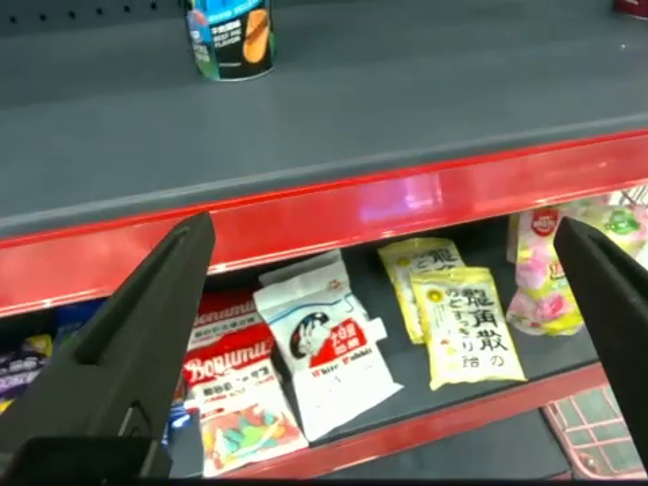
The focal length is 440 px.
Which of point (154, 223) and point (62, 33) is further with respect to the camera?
point (62, 33)

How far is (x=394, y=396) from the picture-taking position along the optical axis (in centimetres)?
58.7

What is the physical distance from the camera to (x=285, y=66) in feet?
1.193

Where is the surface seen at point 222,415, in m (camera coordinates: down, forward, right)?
(0.216, 0.559, -0.126)

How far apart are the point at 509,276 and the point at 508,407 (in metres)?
0.208

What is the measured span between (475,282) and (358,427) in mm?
286

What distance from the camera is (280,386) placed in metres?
0.571

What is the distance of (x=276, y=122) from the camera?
0.300m

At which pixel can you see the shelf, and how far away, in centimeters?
(328,127), 29.0 centimeters

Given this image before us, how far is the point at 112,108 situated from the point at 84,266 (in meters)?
0.140

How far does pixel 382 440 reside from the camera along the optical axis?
573 millimetres

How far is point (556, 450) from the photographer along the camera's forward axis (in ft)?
2.909

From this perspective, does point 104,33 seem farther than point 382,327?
No

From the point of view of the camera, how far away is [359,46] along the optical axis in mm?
386

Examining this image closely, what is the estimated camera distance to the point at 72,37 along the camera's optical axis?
1.440 ft

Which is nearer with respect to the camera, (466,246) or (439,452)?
(466,246)

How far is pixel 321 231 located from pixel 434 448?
817 mm

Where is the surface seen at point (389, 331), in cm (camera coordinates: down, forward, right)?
(13.3, 65.7, 9.9)
